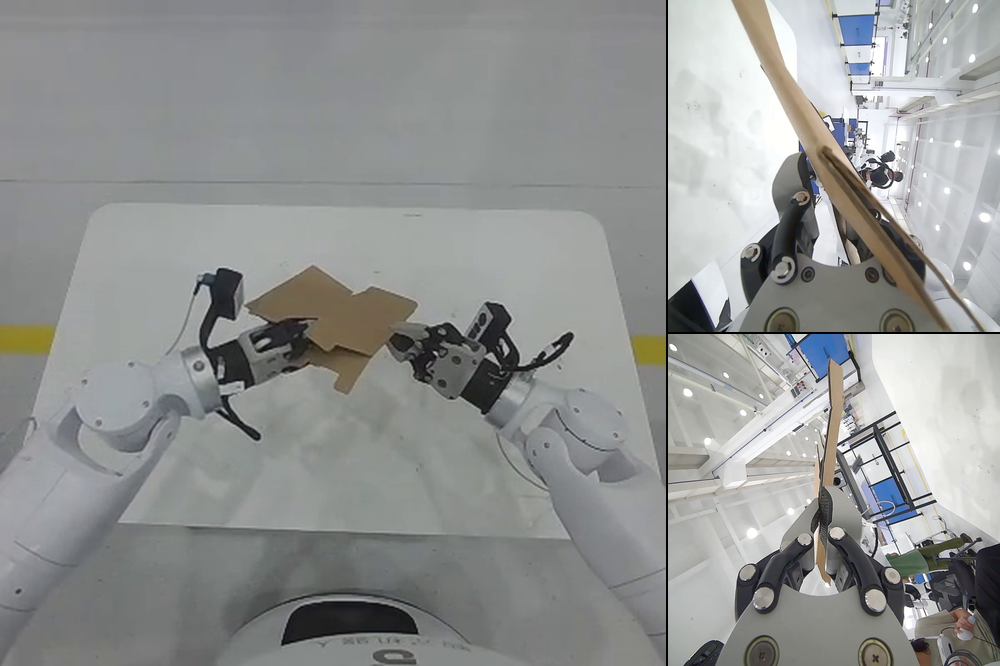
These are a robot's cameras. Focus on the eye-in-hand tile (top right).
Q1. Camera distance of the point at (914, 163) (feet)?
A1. 23.8 feet

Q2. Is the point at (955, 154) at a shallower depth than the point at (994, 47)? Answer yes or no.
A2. No

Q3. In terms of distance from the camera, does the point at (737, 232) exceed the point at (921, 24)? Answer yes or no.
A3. No

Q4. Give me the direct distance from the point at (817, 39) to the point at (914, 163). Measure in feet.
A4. 21.5 feet

